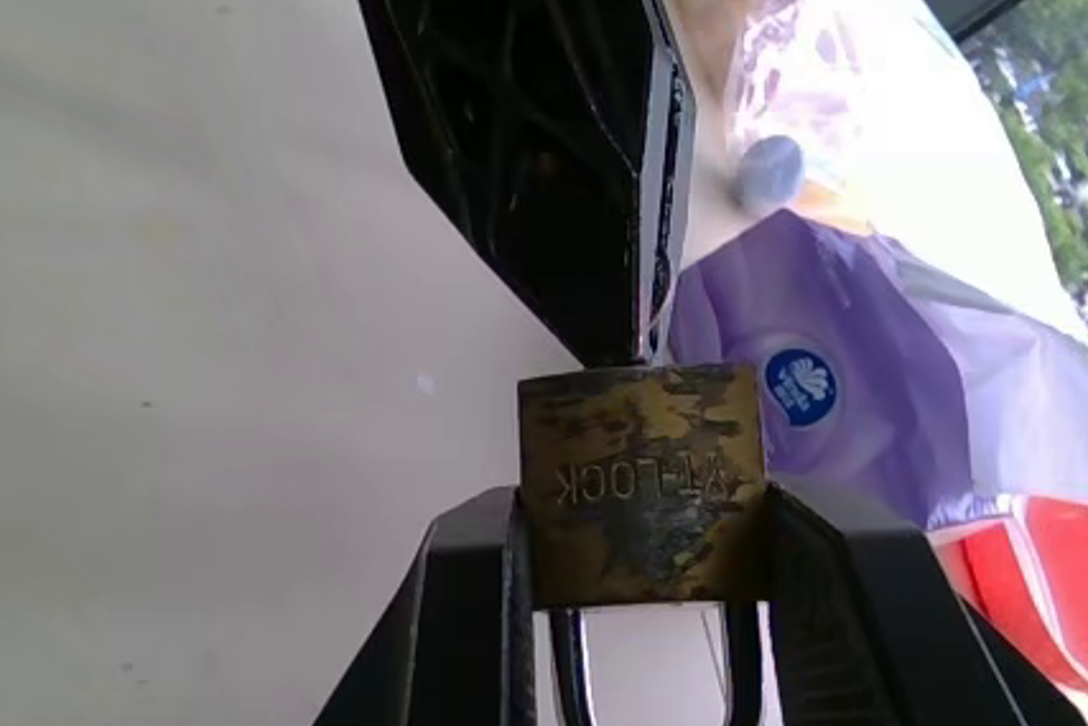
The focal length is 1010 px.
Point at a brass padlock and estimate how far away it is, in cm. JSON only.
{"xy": [640, 459], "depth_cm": 9.7}
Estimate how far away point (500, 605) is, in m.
0.078
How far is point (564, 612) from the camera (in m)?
0.101
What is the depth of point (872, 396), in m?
0.266
